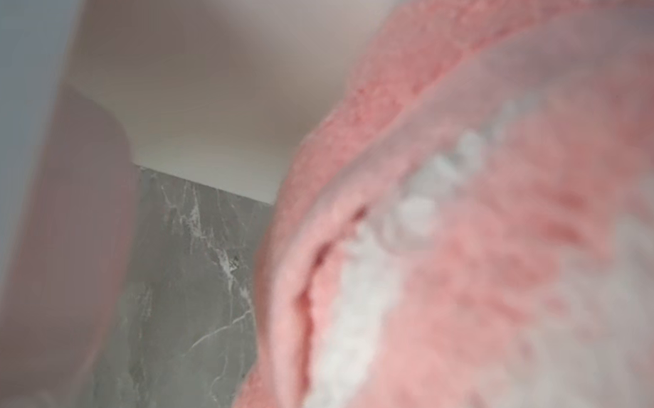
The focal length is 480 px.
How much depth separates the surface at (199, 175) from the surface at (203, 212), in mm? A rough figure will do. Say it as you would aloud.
two hundred fourteen millimetres
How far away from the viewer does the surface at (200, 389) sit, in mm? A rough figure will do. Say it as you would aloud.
three hundred eleven millimetres
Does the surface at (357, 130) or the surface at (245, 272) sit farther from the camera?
the surface at (245, 272)
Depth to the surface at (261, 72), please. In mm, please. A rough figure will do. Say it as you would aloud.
ninety-seven millimetres
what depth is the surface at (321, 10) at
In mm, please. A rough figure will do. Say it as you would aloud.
eighty-two millimetres
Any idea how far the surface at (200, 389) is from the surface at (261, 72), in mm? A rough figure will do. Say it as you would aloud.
two hundred fifty-three millimetres
